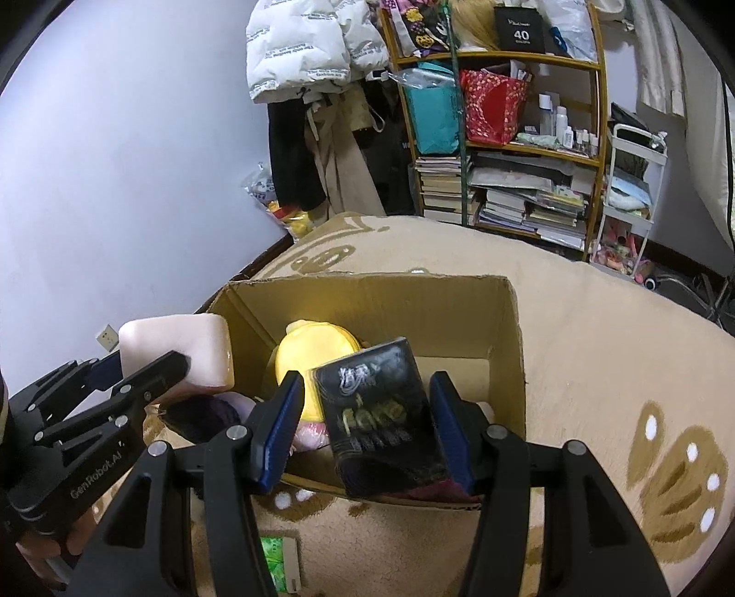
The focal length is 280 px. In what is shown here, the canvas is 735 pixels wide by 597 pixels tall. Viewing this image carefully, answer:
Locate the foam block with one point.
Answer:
[184,340]

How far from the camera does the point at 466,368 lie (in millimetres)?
253

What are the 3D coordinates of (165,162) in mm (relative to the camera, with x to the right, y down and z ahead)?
(-752, -532, 761)

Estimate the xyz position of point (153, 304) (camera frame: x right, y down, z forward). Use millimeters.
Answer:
(-861, -1, 909)

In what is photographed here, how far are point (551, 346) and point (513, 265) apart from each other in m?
0.143

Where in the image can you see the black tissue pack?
[381,413]

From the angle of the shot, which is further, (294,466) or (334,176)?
(334,176)

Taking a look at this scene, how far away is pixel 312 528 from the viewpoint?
18.4cm

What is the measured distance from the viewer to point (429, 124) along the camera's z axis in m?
0.775

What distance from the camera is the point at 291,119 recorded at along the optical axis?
0.806 metres

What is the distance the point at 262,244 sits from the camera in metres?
1.250

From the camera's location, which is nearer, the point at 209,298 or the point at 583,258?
the point at 583,258

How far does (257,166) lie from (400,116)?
0.637m

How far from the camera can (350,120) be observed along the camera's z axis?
2.863 feet

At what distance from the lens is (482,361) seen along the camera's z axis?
0.251 meters

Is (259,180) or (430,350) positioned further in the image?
(259,180)

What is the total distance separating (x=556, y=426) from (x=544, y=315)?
13.6 cm

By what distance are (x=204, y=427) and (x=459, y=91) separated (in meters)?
0.966

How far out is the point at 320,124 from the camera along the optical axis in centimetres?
84.5
